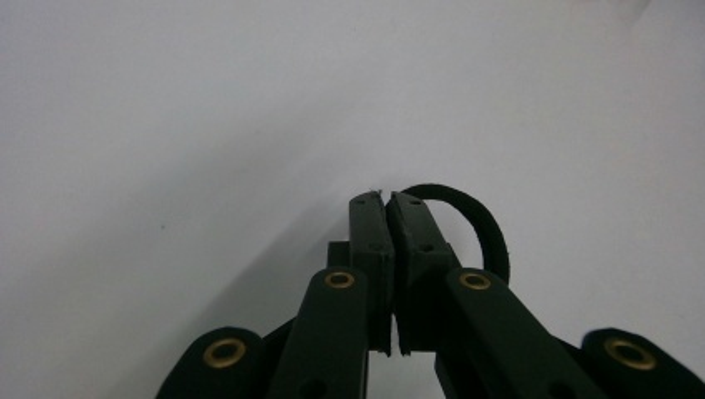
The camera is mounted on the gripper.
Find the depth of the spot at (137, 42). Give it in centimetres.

16.3 cm

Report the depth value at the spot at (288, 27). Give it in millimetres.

180 mm

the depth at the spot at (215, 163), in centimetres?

14.6 cm

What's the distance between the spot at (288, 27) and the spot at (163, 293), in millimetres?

135 mm

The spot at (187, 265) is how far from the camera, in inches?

5.1 in

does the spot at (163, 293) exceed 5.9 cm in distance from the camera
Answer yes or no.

Yes

